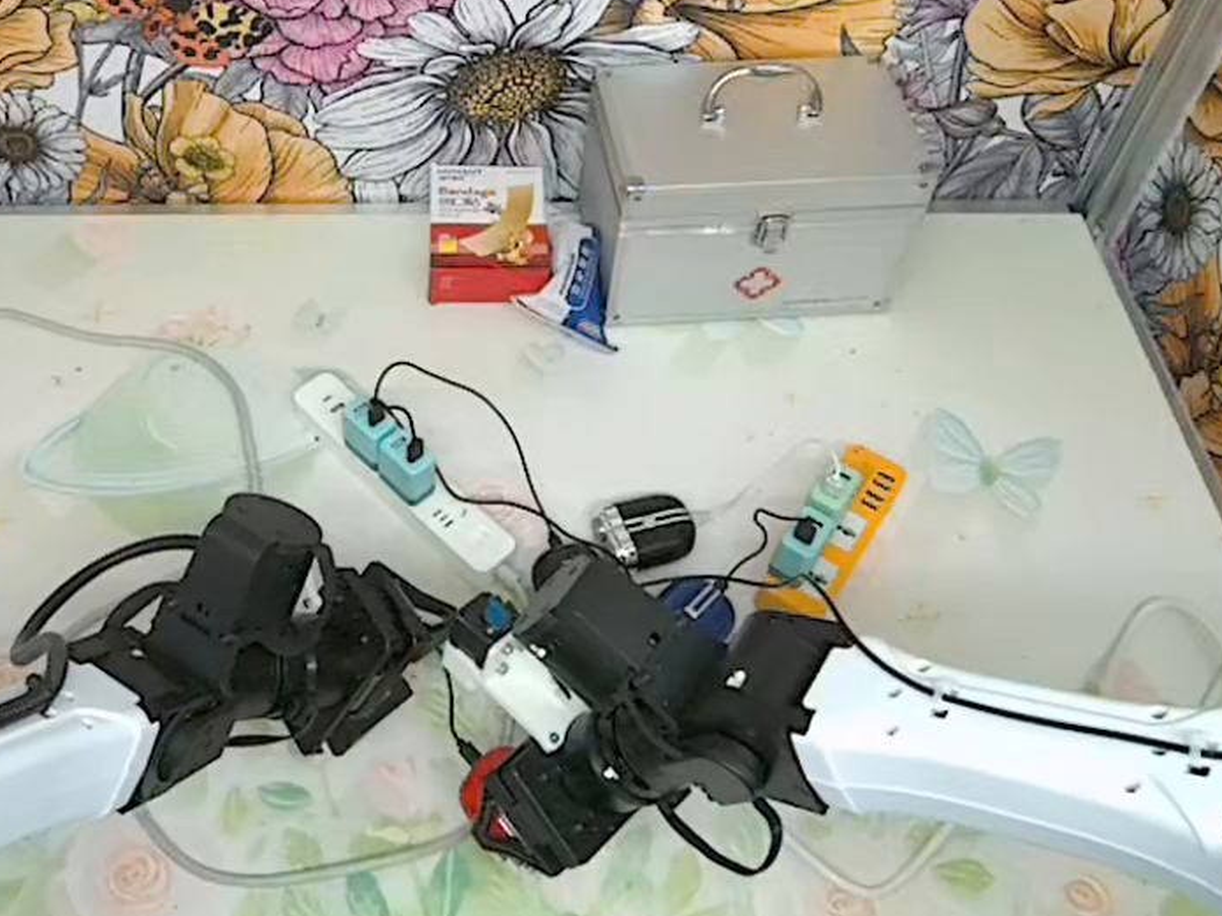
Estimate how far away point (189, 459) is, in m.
1.08
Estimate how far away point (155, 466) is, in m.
1.06
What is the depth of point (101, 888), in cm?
84.9
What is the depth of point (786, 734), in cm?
57.7
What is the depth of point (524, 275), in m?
1.15
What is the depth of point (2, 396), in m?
1.12
